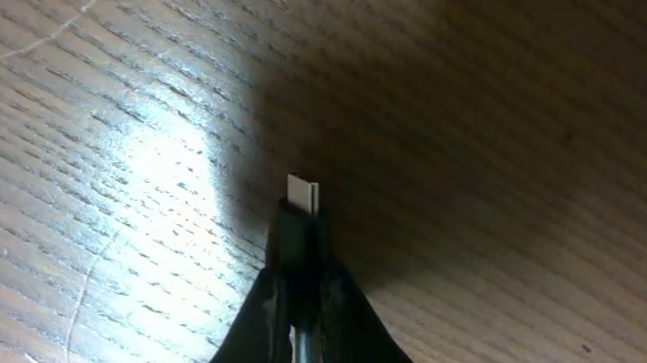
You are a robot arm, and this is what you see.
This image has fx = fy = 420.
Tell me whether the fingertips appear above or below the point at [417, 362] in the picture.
Above
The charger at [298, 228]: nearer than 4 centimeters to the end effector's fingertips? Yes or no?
Yes
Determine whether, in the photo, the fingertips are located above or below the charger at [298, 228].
Below
